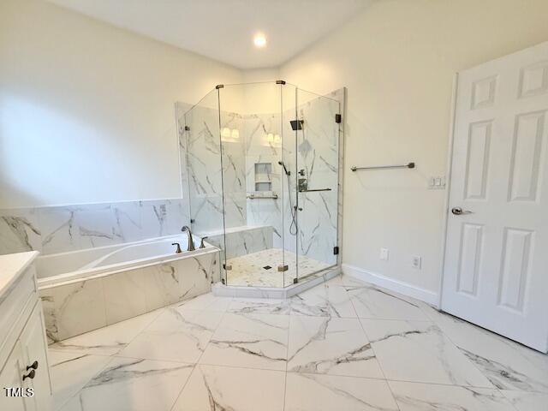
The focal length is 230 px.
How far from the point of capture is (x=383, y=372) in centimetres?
134

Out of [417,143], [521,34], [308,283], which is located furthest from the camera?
[308,283]

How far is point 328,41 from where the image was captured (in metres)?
2.67

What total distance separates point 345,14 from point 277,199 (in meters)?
2.22

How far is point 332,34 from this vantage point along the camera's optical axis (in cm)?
261

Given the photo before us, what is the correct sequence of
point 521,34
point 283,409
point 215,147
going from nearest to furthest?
point 283,409 < point 521,34 < point 215,147

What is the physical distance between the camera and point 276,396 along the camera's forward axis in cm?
121

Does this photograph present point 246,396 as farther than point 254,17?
No

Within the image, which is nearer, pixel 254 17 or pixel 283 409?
pixel 283 409

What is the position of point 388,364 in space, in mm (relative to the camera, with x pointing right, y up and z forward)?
(684, -951, 1396)

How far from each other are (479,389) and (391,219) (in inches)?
52.5

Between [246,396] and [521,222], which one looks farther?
[521,222]

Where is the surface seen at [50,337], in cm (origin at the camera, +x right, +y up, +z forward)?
(-157, -93, 164)

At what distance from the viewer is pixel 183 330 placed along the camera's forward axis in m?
1.75

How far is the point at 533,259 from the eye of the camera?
1468 mm

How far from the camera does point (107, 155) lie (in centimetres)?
250

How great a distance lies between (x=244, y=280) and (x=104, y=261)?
1367 mm

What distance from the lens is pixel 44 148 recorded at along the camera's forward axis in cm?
219

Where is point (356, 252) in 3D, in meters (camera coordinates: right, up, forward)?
(0.93, -0.52, 2.62)

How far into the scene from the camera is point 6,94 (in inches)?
79.2

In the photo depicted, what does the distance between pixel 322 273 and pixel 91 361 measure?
2.04 meters

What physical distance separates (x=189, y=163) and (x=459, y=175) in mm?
2859

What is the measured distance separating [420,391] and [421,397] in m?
0.04
